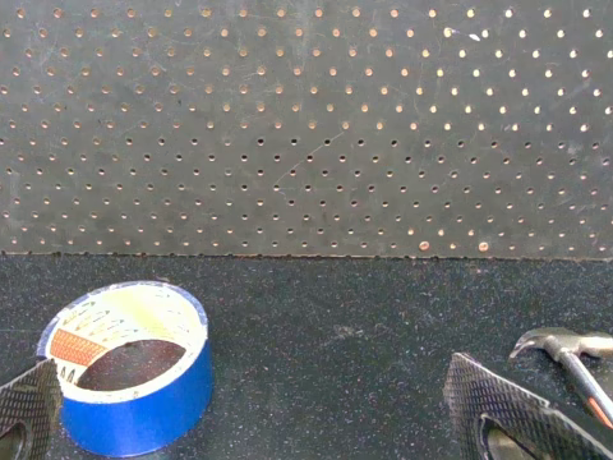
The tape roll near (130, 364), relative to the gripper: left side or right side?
Left

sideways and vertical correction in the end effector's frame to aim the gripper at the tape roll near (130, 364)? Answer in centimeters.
8.3 cm to the left; 13.2 cm down

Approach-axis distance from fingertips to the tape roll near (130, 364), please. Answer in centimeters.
12.6 cm

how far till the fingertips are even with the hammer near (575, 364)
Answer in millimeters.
114 mm

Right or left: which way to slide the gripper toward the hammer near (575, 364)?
Right

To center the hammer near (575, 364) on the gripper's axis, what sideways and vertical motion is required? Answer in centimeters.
19.3 cm to the right; 11.5 cm down

